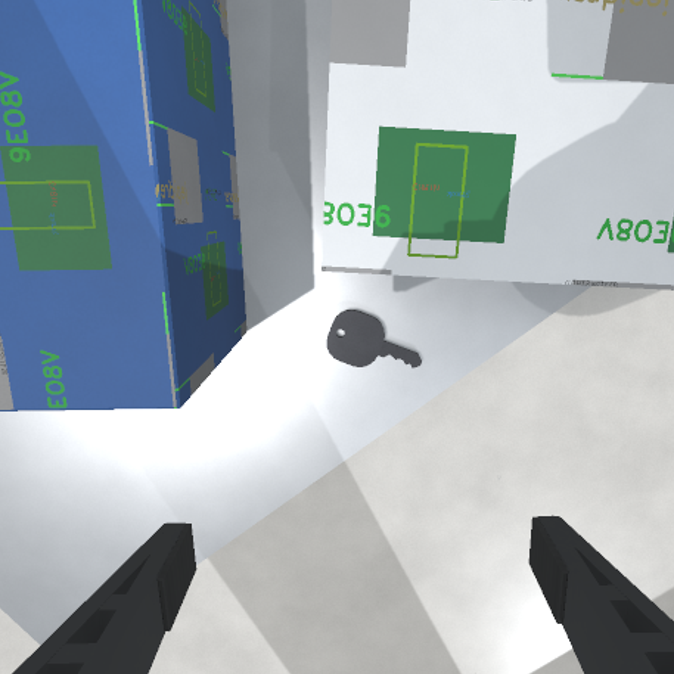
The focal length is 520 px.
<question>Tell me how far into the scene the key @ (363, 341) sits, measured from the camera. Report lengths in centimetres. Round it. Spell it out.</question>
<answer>Twenty-four centimetres.</answer>
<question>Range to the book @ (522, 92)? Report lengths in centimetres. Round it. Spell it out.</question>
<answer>Eighteen centimetres.</answer>
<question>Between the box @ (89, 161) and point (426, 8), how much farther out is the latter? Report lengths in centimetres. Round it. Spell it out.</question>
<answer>Four centimetres.</answer>
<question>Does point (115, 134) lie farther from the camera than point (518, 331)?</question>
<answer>No.</answer>
